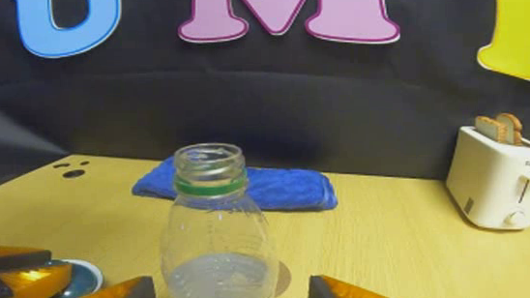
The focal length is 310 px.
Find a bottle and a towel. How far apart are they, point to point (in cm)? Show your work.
Bottle: at (219, 262), depth ~ 14.3 cm
Towel: at (283, 190), depth ~ 47.5 cm
Gap in the image plane ~ 8.9 cm
Depth gap = 47.5 - 14.3 = 33.2 cm
Total distance = sqrt(gap in the image plane**2 + depth gap**2) = sqrt(8.9**2 + 33.2**2) = 34.4 cm
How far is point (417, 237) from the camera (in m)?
0.37
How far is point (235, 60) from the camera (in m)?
0.49
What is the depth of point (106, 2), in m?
0.46
